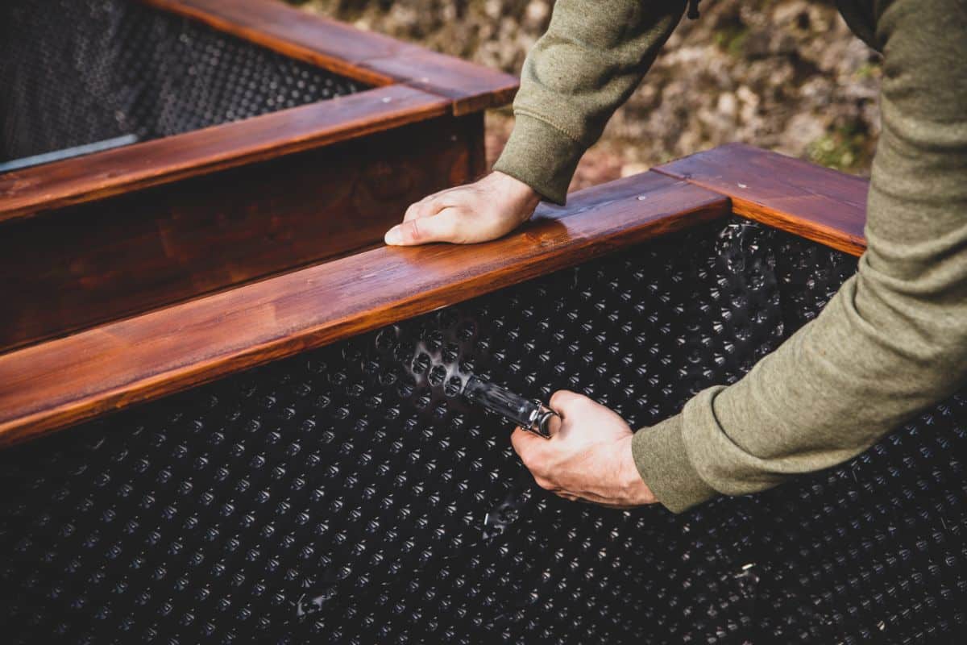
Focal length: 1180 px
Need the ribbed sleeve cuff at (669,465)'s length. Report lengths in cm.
8.5 cm
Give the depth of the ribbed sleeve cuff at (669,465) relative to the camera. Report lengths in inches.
44.3 in
